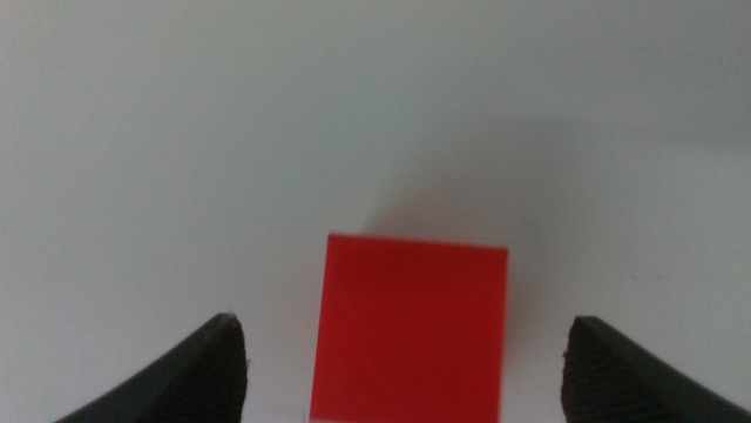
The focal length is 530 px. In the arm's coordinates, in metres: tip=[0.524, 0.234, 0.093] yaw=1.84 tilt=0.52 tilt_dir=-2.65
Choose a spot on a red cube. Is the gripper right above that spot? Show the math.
Red cube: pixel (411, 327)
Spot straight below the gripper: (411, 342)
Error right in the picture ~ 0.000 m
Error up in the picture ~ 0.003 m
Picture right, in the arm's axes = (cos(yaw), sin(yaw)) = (cos(1.84), sin(1.84)) = (-0.266, 0.964)
Picture up, in the arm's axes = (-sin(yaw), cos(yaw)) = (-0.964, -0.266)
Move = error right * picture right + error up * picture up = 0.000 * (-0.266, 0.964) + 0.003 * (-0.964, -0.266) = (-0.003, -0.001) m
New position = tip + move = (0.524, 0.234) + (-0.003, -0.001) = (0.521, 0.233) m
Length of the move = sqrt((-0.003)**2 + (-0.001)**2) = 0.003 m
Lined up (within 0.02 m)? 0.003 < 0.02, so yes
